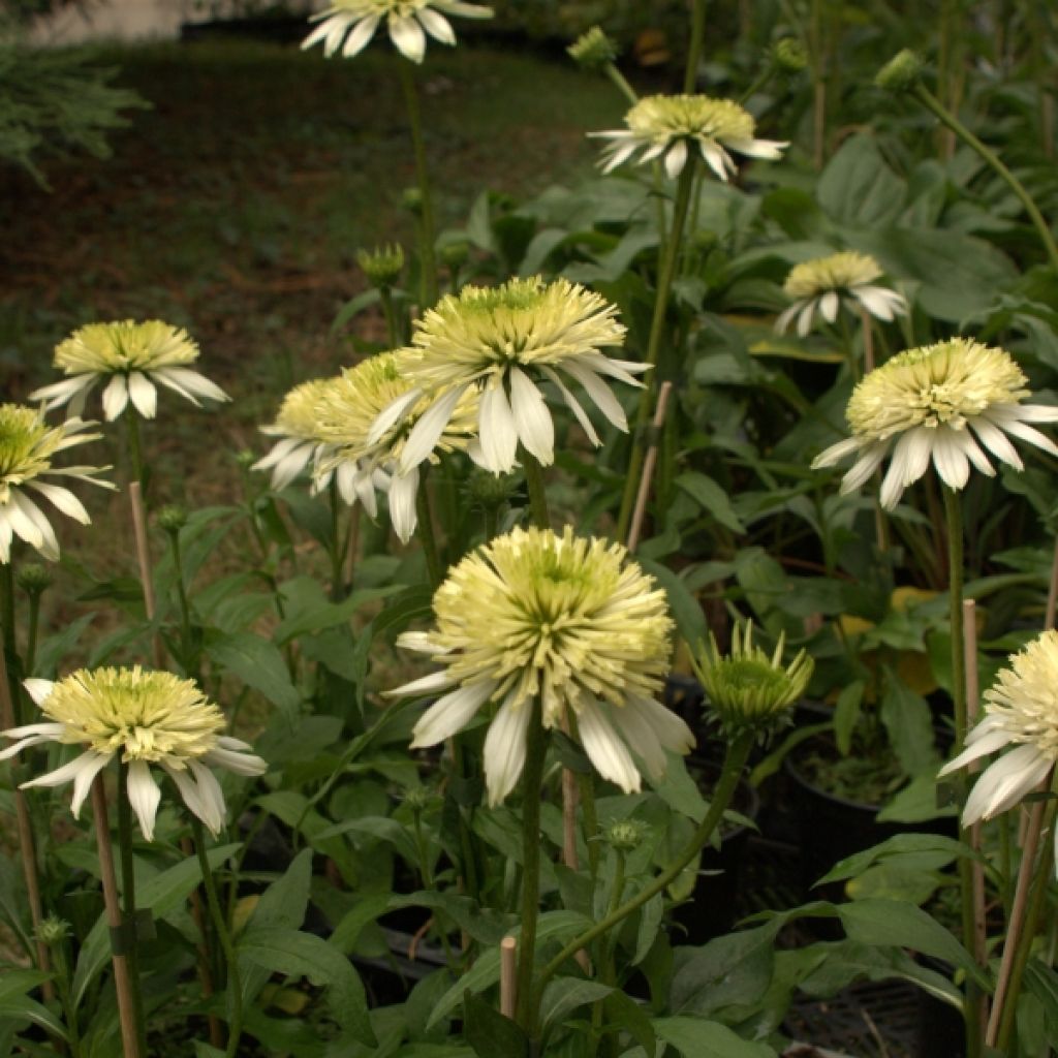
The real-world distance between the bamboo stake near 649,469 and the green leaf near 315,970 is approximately twenty-seven centimetres.
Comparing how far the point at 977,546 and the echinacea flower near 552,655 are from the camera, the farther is the point at 977,546.
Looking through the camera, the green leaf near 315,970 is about seventy-nine centimetres away.
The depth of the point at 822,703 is one hundred twenty-one centimetres.
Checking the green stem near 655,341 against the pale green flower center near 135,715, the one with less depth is the pale green flower center.
